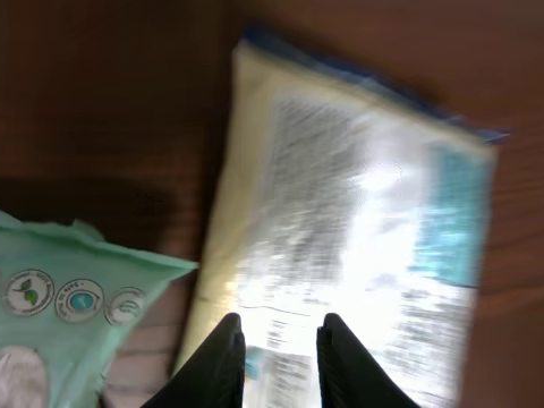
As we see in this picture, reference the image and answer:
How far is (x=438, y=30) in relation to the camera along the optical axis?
0.716 feet

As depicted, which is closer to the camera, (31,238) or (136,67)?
(31,238)

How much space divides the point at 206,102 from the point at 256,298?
90 millimetres

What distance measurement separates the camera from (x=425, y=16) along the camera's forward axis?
0.21 m

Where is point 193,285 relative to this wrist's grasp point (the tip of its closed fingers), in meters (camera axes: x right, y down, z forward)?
(-0.036, 0.002, 0.071)

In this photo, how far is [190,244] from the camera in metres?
0.17

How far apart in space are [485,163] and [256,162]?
171 mm

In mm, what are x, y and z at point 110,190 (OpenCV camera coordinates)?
(-67, -5, 153)

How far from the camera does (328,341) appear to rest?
0.254ft

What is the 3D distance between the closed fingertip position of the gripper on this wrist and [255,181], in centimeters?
6.2

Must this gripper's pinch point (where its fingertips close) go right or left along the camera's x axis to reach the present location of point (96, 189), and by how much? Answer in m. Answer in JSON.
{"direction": "left", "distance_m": 0.072}

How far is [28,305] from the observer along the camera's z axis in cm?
11.7

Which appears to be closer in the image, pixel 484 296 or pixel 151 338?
pixel 151 338

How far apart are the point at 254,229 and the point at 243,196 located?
0.043 ft

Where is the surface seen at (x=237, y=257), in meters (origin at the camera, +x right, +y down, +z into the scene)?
(-0.013, 0.020, 0.138)

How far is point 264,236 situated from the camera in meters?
0.14

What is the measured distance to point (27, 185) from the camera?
14.2 centimetres

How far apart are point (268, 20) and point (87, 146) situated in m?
0.10

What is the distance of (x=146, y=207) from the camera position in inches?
6.22

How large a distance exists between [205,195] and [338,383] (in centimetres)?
11.8

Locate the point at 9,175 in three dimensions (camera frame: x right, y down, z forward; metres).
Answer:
(-0.099, -0.011, 0.139)

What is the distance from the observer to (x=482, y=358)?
0.24 m

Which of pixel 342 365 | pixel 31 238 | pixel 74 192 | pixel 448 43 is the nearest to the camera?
pixel 342 365

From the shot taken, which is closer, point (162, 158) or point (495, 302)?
point (162, 158)

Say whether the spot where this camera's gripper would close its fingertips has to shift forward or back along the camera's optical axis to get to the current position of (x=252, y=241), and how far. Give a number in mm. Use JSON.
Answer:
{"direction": "forward", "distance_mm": 44}

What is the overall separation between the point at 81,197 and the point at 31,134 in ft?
0.10

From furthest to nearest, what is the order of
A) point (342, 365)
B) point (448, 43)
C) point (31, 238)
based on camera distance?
point (448, 43) > point (31, 238) > point (342, 365)
